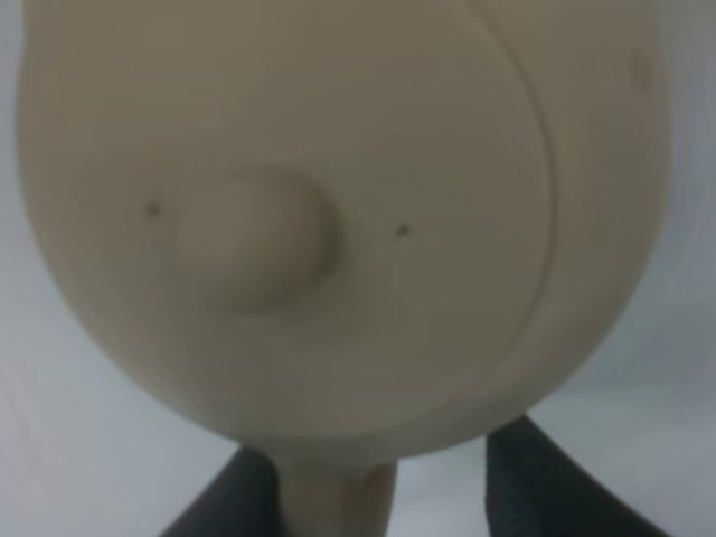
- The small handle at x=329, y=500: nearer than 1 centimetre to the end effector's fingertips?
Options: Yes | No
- No
